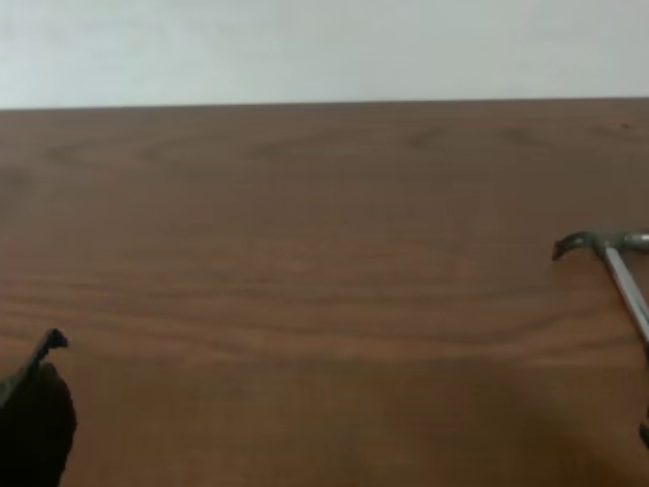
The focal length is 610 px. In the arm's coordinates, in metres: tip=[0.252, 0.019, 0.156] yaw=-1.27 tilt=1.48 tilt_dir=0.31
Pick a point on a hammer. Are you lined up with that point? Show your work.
Hammer: pixel (631, 297)
Where the gripper would land if lowered vertically: below the picture
Gap right in the picture: about 0.146 m
Gap up in the picture: about 0.207 m
Picture right, in the arm's axes = (cos(yaw), sin(yaw)) = (cos(-1.27), sin(-1.27)) = (0.296, -0.955)
Picture up, in the arm's axes = (-sin(yaw), cos(yaw)) = (0.955, 0.296)
Move = gap right * picture right + gap up * picture up = 0.146 * (0.296, -0.955) + 0.207 * (0.955, 0.296) = (0.241, -0.078) m
Goal = tip + move = (0.252, 0.019) + (0.241, -0.078) = (0.493, -0.059) m
Length of the move = sqrt(0.241^2 + (-0.078)^2) = 0.253 m
Lined up (within 0.02 m)? 0.253 >= 0.02, so no
